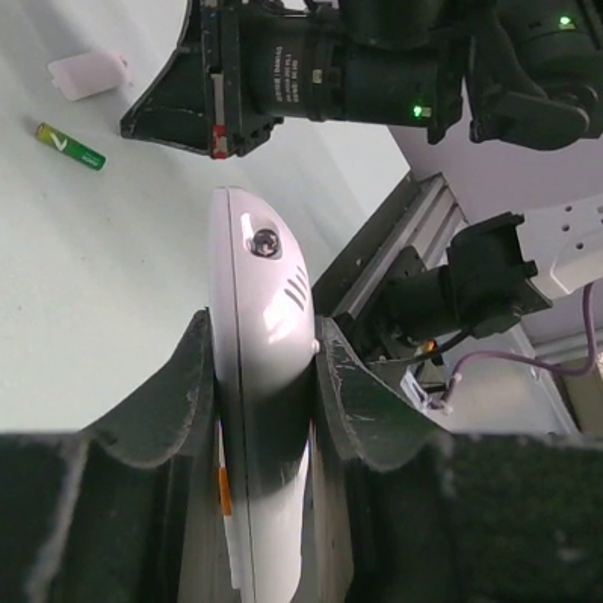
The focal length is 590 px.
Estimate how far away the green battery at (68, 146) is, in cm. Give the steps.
Physical span ≈ 4.3 cm
Endpoints: (37, 129), (103, 165)
Span in the image = sqrt((103 - 37)^2 + (165 - 129)^2) = 75 px
Depth = focal length * physical span / span in the image = 590 * 4.3 / 75 = 33.8 cm
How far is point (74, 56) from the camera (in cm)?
39.2
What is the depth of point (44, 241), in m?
0.33
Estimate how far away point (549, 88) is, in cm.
28.4
